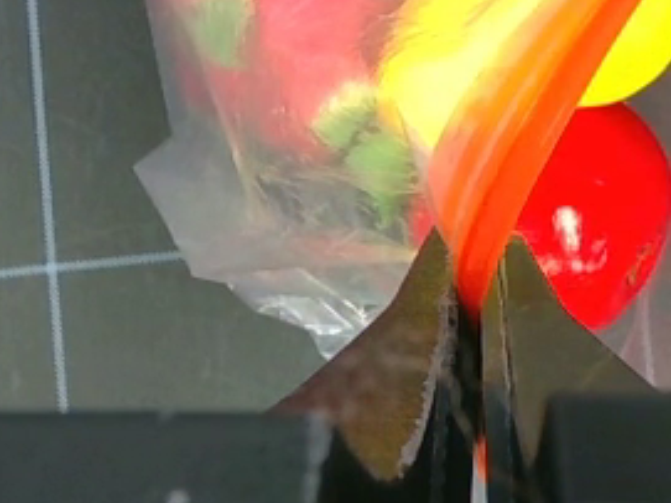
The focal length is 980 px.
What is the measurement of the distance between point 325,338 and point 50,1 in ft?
0.496

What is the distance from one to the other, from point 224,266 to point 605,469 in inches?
12.00

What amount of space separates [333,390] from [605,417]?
56 mm

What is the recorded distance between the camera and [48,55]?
0.351 meters

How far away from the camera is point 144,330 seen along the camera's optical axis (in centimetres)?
35.8

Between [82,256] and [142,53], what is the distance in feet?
0.240

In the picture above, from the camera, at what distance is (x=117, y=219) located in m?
0.355

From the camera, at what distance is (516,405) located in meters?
0.084

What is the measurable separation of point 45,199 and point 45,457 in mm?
330

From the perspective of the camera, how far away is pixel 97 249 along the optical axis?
356 mm

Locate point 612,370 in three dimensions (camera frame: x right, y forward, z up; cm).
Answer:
(2.6, 9.1, -1.1)

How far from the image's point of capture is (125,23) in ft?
1.147

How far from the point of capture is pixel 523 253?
135 mm

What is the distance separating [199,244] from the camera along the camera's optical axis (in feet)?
1.121

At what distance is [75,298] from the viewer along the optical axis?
35.7 cm

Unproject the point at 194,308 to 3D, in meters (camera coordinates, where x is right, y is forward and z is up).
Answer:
(-0.048, 0.357, -0.019)

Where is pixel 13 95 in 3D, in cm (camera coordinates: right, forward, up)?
(-10.9, 35.2, 5.5)
